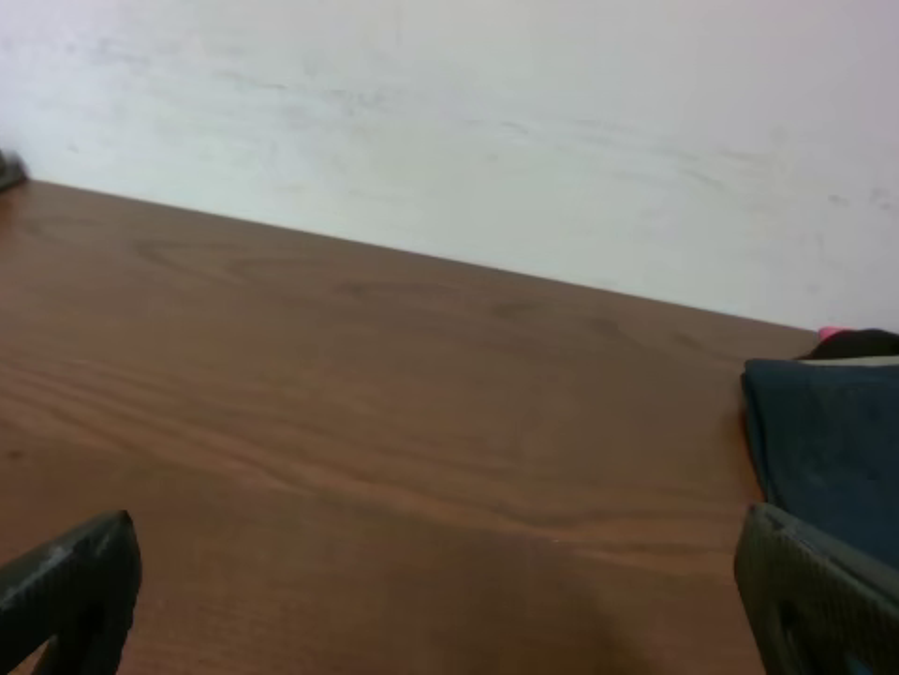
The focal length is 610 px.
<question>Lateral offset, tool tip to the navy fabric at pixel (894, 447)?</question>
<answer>right by 310mm</answer>
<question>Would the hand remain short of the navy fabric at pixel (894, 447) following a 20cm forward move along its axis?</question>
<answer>yes</answer>
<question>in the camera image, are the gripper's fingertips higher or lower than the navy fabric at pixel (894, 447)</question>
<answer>lower</answer>
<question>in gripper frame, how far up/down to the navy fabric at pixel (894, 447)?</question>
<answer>down by 166mm</answer>
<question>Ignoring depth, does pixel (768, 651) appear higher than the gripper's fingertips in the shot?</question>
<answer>no</answer>
